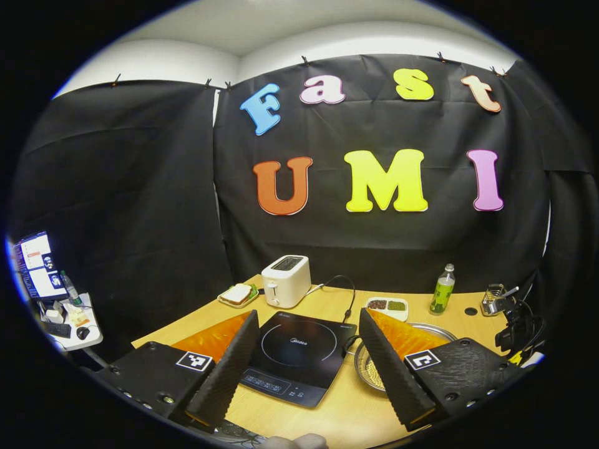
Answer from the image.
I need the actual distance from the surface at 329,274 to the surface at 443,158, not the on-screen one. Answer: Between the surface at 329,274 and the surface at 443,158, the distance is 769 millimetres.
Find the depth of the surface at 151,198. Answer: The depth at the surface at 151,198 is 758 millimetres.
What's the depth to the surface at 197,343? Answer: Seen from the camera, the surface at 197,343 lies at a depth of 84 millimetres.
distance camera the surface at 443,158 Answer: The depth at the surface at 443,158 is 607 millimetres.
How far is the surface at 161,256 from me, looking through this camera? Answer: Along the camera's viewing axis, the surface at 161,256 is 793 millimetres out.
the depth at the surface at 329,274? Answer: Measured from the camera, the surface at 329,274 is 884 millimetres away.
